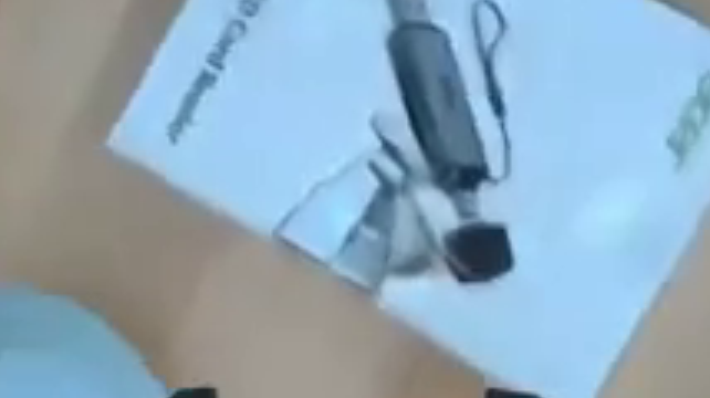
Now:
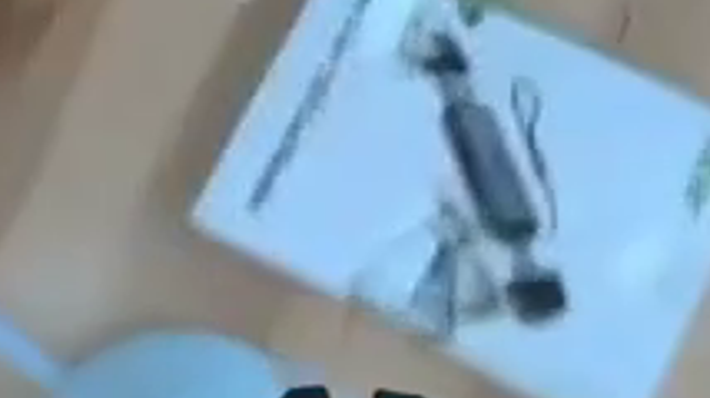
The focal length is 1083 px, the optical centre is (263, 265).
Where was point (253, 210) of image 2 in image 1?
[174, 137]
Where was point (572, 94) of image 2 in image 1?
[546, 16]
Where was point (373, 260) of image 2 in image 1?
[303, 200]
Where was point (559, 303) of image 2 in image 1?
[505, 262]
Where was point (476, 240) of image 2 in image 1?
[417, 185]
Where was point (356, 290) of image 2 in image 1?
[282, 232]
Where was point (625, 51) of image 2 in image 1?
out of view
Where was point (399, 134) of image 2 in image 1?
[339, 56]
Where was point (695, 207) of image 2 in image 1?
[679, 155]
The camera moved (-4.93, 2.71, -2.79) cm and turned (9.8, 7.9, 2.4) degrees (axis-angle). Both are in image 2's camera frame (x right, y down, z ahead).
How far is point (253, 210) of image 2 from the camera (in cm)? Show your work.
Same point in image 1: (174, 137)
Lens distortion: small
Corrected for the turn = (174, 137) rotated by (-9.8, -7.9, -2.4) degrees = (20, 329)
Disparity in x = 20 - 253 = -233 px
Pixels from centre = 20 - 263 = -243 px
Depth = (focal length * move right - pixels from centre * move ahead) / disparity = (1083 * (-4.93) - (-243) * (-2.79)) / (-233) = (-5339.19 - 677.97) / (-233) = -6017.16 / (-233) = 25.8 cm
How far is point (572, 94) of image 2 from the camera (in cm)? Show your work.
Same point in image 1: (546, 16)
Lens distortion: small
Corrected for the turn = (546, 16) rotated by (-9.8, -7.9, -2.4) degrees = (380, 201)
Disparity in x = 380 - 572 = -192 px
Pixels from centre = 380 - 263 = 117 px
Depth = (focal length * move right - pixels from centre * move ahead) / disparity = (1083 * (-4.93) - 117 * (-2.79)) / (-192) = (-5339.19 - (-326.43)) / (-192) = -5012.76 / (-192) = 26.1 cm
